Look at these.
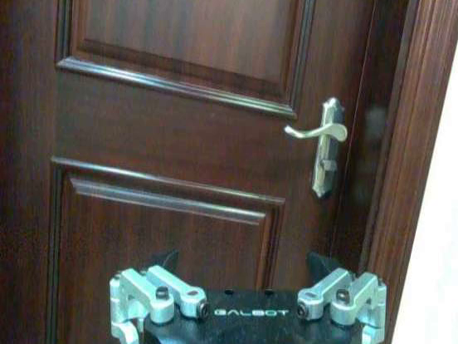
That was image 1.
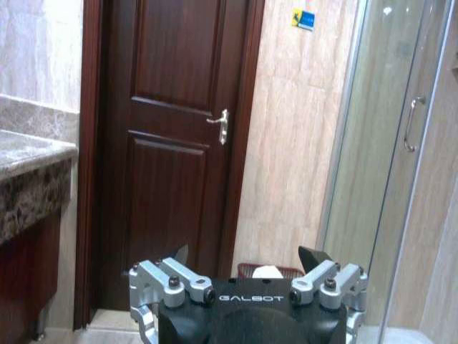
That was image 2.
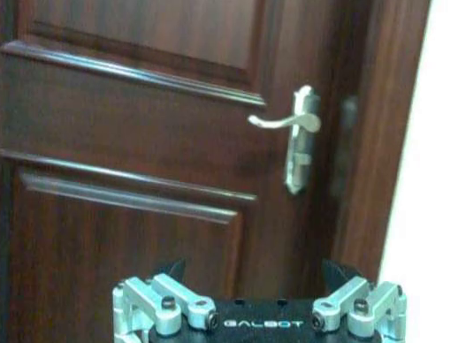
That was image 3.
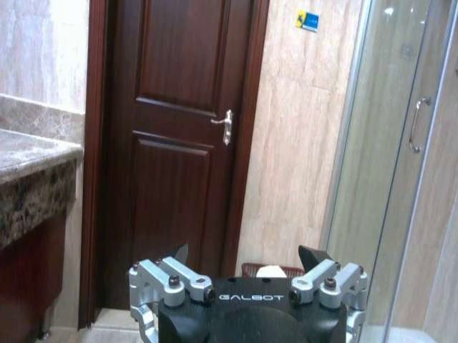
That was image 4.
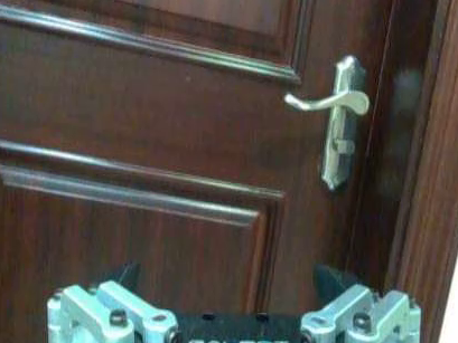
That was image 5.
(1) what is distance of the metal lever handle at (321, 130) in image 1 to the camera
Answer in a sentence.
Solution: Measured from the camera, the metal lever handle at (321, 130) in image 1 is 49.8 cm away.
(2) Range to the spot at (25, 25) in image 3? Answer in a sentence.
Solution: The distance from the camera to the spot at (25, 25) in image 3 is 49.3 cm.
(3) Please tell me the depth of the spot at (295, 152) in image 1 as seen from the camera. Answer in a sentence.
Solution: The z-distance from the camera to the spot at (295, 152) in image 1 is 54.8 cm.
